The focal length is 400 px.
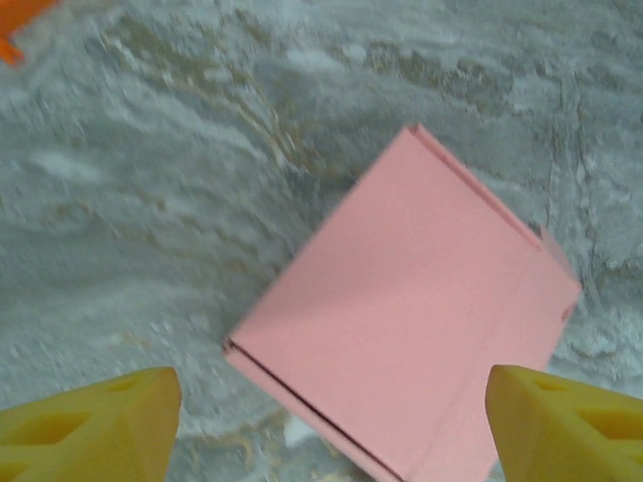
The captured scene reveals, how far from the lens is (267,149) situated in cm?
23.2

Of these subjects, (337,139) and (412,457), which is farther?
(337,139)

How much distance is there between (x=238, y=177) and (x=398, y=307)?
11.4 centimetres

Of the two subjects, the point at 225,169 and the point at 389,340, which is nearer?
the point at 389,340

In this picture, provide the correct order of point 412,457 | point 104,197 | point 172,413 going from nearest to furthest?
1. point 172,413
2. point 412,457
3. point 104,197

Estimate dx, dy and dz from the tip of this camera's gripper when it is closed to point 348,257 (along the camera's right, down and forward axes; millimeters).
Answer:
(9, -27, 94)

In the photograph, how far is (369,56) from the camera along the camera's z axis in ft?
0.878

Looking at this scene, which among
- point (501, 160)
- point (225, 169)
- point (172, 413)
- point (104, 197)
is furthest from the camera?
point (501, 160)

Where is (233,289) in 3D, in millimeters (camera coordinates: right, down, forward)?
(-49, 26, 210)

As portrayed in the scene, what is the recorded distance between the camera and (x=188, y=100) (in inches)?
8.86

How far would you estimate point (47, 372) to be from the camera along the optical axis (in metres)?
0.178

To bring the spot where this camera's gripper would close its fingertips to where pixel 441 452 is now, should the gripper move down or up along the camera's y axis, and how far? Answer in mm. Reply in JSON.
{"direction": "down", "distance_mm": 62}

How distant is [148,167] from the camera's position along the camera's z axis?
211 millimetres

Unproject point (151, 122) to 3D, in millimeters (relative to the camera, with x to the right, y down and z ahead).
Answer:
(-97, -66, 216)

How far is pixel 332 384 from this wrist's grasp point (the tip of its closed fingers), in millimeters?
83

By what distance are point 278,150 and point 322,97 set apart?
0.048m

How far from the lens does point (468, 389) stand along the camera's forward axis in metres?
0.190

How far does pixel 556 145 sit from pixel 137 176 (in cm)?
29.4

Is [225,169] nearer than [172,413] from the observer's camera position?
No

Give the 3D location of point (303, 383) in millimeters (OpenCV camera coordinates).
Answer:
(-10, 61, 169)

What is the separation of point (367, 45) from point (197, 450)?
0.265m

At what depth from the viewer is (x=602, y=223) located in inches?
11.64

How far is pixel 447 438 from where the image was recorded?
0.182 metres

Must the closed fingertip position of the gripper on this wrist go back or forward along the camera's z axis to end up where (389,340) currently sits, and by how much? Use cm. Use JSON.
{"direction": "forward", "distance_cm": 9.0}

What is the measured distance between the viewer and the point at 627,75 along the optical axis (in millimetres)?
342

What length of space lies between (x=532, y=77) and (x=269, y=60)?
0.209m

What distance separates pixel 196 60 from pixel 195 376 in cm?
17.8
